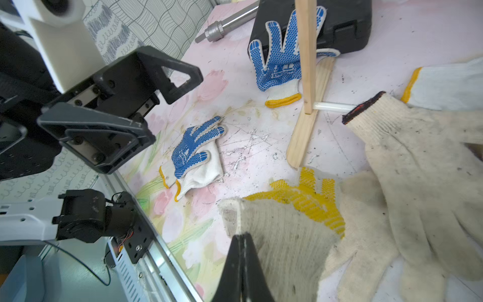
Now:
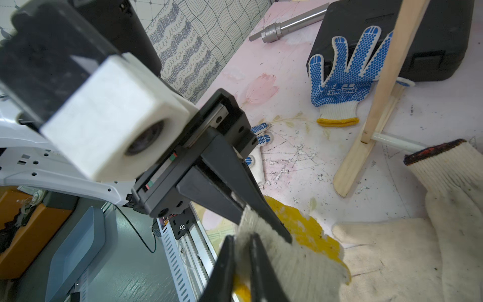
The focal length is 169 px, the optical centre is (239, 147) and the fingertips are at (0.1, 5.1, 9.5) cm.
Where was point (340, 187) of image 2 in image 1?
[293, 160]
